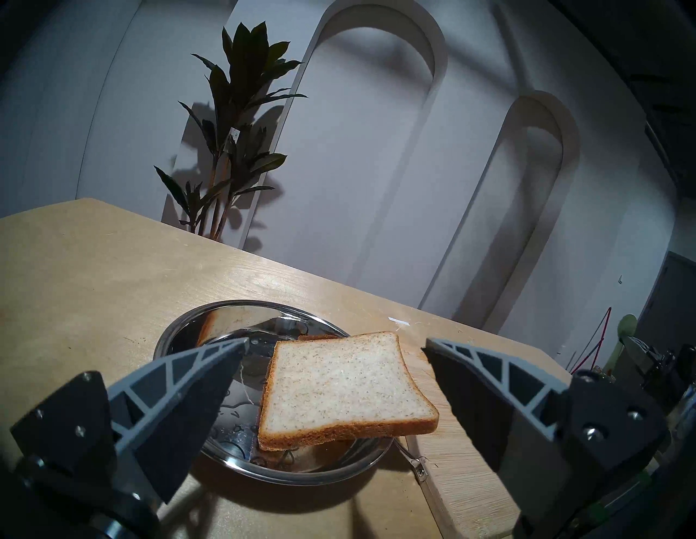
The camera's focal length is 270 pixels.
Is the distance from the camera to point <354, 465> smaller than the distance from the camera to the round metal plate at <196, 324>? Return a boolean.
true

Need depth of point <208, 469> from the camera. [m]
0.144 m

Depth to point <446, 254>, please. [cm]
200.0 cm

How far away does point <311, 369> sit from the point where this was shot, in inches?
9.3 in

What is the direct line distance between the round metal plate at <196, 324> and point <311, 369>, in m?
0.107 m

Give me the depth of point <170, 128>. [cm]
149.1 cm

